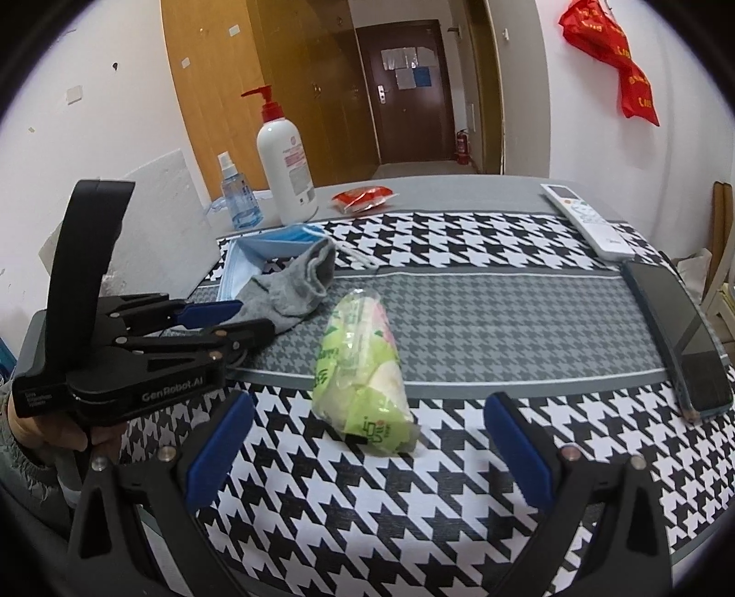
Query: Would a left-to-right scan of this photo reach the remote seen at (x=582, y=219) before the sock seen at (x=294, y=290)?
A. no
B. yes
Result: A
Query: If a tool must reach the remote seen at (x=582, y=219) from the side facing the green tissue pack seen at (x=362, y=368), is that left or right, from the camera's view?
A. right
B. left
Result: B
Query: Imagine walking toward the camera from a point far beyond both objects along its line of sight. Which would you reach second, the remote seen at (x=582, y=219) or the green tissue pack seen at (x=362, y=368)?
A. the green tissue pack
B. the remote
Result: A
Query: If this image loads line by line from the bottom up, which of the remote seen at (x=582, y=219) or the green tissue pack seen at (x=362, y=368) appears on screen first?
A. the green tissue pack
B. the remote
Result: A
